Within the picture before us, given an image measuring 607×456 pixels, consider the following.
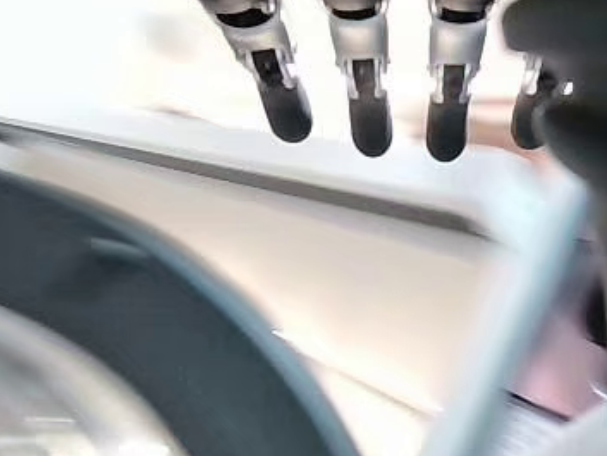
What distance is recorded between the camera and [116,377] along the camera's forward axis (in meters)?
0.16

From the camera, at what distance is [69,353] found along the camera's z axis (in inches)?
6.68

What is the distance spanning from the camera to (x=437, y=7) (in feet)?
0.44

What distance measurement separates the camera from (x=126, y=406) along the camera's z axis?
16.2 centimetres

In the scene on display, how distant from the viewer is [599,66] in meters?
0.05

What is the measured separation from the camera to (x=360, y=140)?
174mm

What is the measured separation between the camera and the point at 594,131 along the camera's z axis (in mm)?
55

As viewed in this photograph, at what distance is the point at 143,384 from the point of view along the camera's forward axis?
0.15 metres
